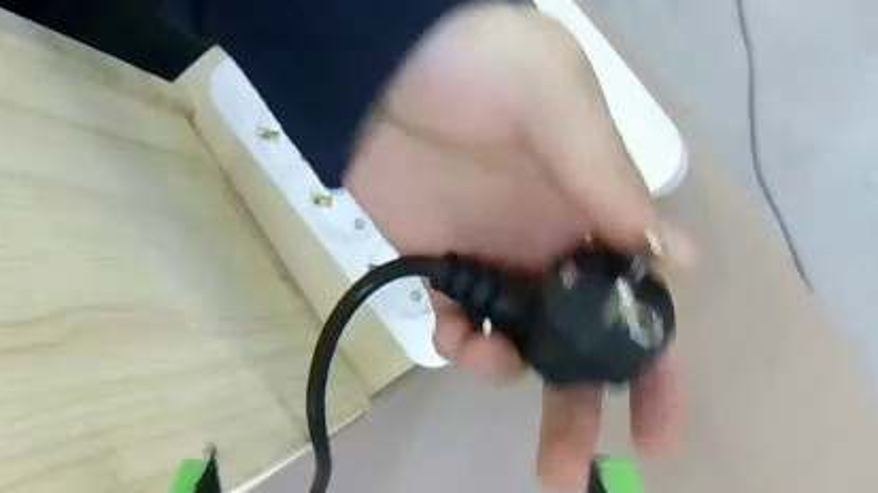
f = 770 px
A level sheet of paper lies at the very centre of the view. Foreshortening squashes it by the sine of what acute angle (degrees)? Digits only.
79
